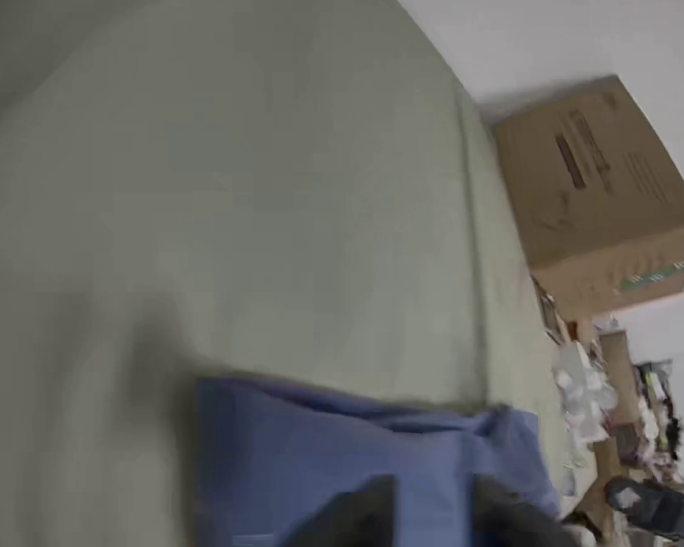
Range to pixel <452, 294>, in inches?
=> In camera coordinates, pixel <452, 294> has a depth of 15.6 inches.
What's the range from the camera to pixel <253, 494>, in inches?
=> The range from the camera to pixel <253, 494> is 5.5 inches.
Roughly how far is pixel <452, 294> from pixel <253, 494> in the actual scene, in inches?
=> From pixel <452, 294> to pixel <253, 494> it is 12.5 inches.
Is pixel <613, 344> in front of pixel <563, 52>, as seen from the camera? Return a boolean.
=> False
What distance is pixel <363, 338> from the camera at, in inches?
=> Along the camera's viewing axis, pixel <363, 338> is 10.1 inches out.
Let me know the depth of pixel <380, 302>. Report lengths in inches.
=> Along the camera's viewing axis, pixel <380, 302> is 11.3 inches out.
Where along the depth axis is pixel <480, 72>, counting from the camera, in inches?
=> The depth of pixel <480, 72> is 37.8 inches.
